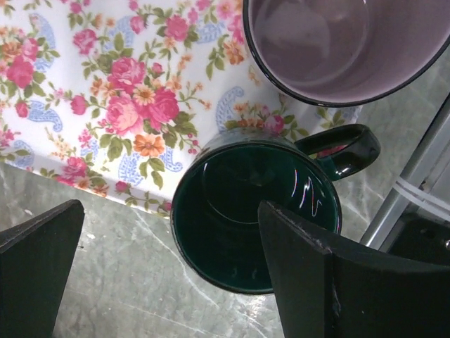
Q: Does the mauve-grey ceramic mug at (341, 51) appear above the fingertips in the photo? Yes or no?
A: Yes.
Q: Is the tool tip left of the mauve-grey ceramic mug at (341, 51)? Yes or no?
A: Yes.
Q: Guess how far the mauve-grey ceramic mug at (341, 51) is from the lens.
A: 20.1 centimetres.
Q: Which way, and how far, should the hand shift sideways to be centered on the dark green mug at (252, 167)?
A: Right by 5.7 centimetres.
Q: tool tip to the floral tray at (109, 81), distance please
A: 13.6 centimetres.
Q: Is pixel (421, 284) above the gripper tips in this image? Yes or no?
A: No.
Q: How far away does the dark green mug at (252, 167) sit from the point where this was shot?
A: 22.4 centimetres.
